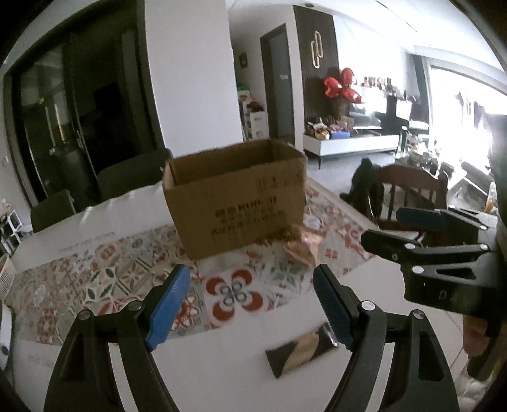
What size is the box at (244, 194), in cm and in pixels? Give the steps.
True size ≈ 22.0 cm
Opposite edges: (170, 212), (305, 180)
Size in the image = √((305 - 170)² + (212 - 180)²) = 139 px
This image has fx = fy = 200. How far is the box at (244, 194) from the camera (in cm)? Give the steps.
Distance from the camera = focal length · true size / size in the image = 200 · 22.0 / 139 = 31.7 cm
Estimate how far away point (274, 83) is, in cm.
277.3
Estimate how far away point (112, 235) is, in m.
0.426
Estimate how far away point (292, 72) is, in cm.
207.3
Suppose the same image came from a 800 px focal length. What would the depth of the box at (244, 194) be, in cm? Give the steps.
Distance from the camera = focal length · true size / size in the image = 800 · 22.0 / 139 = 126.6 cm
